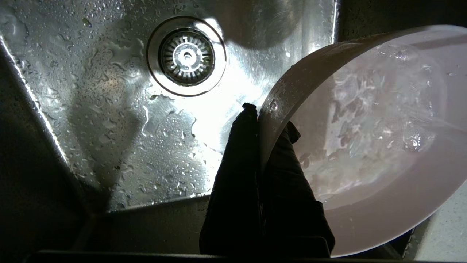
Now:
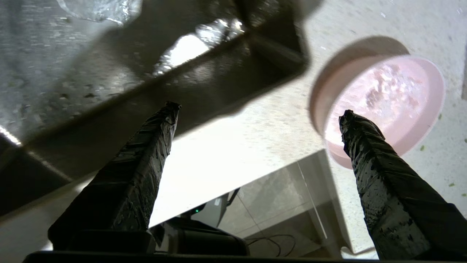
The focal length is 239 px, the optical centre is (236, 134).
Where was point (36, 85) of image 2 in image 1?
[143, 170]
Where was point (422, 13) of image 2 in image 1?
out of view
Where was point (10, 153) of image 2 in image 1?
[91, 221]
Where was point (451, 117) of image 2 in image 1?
out of view
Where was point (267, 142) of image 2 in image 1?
out of view
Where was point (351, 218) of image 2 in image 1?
out of view
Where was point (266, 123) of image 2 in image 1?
out of view
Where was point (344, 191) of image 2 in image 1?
out of view
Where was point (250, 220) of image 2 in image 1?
out of view
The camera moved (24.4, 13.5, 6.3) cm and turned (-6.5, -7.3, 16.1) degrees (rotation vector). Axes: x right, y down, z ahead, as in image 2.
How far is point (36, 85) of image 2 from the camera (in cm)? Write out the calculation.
Match in image 1: (143, 170)
Lens distortion: small
With the camera's turn undone = (143, 170) rotated by (6.5, 7.3, -16.1) degrees = (186, 161)
Parallax in x = 186 − 36 = 150 px
Pixels from centre = 186 − 236 = -50 px
Depth = (focal length × move right − pixels from centre × move ahead) ÷ parallax = (239 × 24.4 − (-50) × 6.3) ÷ 150 = (5831.6 − (-315)) ÷ 150 = 6146.6 ÷ 150 = 41.0 cm
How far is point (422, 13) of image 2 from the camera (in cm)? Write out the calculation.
Match in image 1: out of view, so can't triangulate
Estimated depth ≈ 25.2 cm
